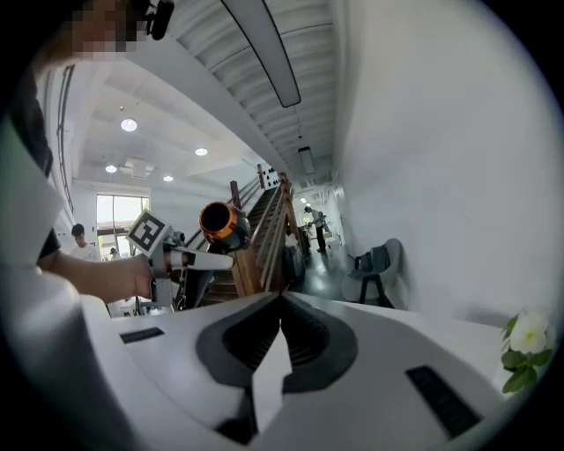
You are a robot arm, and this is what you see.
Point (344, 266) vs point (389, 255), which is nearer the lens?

Point (389, 255).

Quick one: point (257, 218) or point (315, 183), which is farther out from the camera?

Point (315, 183).

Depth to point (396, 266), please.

2.5 feet.

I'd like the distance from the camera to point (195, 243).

6.9 feet.

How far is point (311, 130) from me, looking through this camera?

6.5 feet.

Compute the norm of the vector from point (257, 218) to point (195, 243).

5.5 feet.

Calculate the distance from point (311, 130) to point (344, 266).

9.2 feet.

